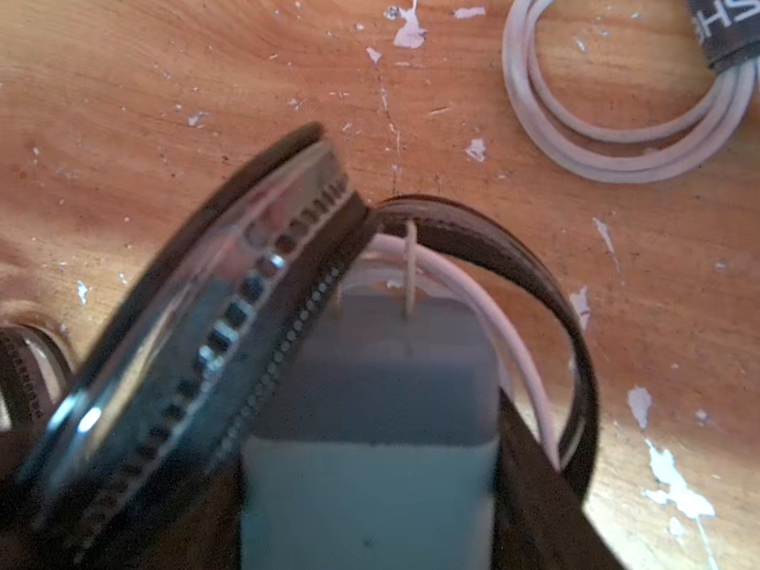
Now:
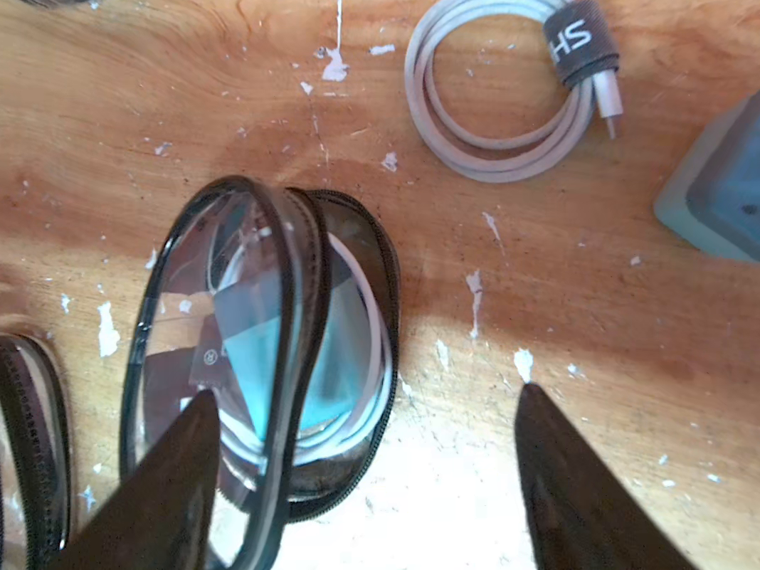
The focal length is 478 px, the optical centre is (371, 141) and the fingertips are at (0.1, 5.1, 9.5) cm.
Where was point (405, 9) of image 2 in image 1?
out of view
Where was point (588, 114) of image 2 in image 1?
[745, 106]
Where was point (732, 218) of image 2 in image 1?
out of view
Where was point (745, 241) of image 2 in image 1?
out of view
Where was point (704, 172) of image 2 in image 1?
out of view
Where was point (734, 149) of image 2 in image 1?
out of view
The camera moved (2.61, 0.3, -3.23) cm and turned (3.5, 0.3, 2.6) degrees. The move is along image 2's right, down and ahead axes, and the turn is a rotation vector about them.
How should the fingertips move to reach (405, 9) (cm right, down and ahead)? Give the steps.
Match in image 1: out of view, so can't triangulate
Depth by eye ≈ 19.7 cm
Right of the camera ≈ 1.4 cm
Down from the camera ≈ -5.1 cm
Offset = (right, down, depth) - fingertips = (1.4, -5.1, 19.7) - (0.1, 5.1, 9.5) = (1.3, -10.2, 10.2) cm
Is that point where the fingertips would close? no
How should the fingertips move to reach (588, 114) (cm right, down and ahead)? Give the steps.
Match in image 1: (745, 106)
Lens distortion: small
Corrected for the turn = (745, 106) rotated by (-3.5, -0.3, -2.6) degrees = (738, 119)
Shift in x = 738 - 588 = 150 px
Pixels from centre = 738 - 371 = 367 px
Depth = (focal length * move right - pixels from centre * move ahead) / shift = (478 * 2.61 - 367 * (-3.23)) / 150 = (1247.58 - (-1185.41)) / 150 = 2432.99 / 150 = 16.2 cm
Right of the camera = (x - centre x) * depth / focal length = (588 - 371) * 16.2 / 478 = 7.4 cm
Down from the camera = (y - centre y) * depth / focal length = (114 - 141) * 16.2 / 478 = -0.9 cm
Offset = (right, down, depth) - fingertips = (7.4, -0.9, 16.2) - (0.1, 5.1, 9.5) = (7.3, -6.0, 6.7) cm
Is that point where the fingertips would close? no
